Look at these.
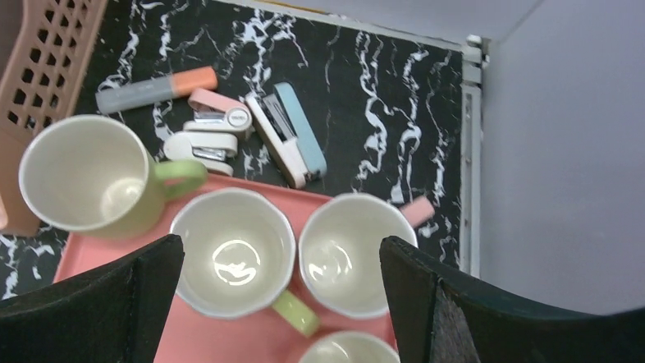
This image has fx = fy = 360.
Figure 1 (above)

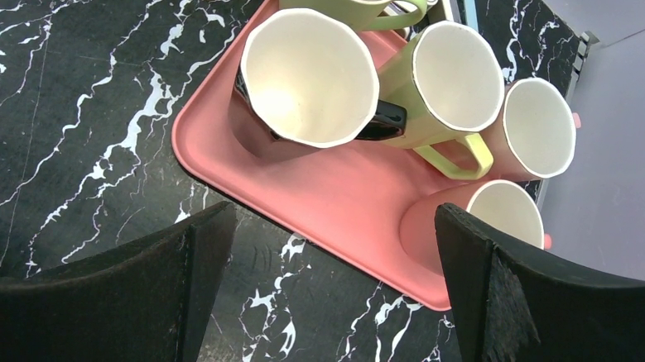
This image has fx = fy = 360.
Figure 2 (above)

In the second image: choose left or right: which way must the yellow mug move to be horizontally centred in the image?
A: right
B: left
B

